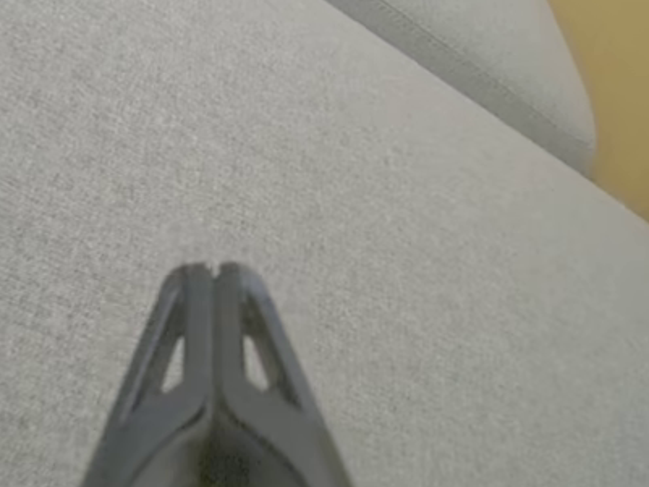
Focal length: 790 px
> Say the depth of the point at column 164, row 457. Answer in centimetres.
7.2 cm
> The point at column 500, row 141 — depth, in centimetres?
50.2 cm
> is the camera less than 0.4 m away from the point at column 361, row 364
yes
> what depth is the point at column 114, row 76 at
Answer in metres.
0.275 m
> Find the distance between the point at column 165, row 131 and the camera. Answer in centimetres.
27.4 cm
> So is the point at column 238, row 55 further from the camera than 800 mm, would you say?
no
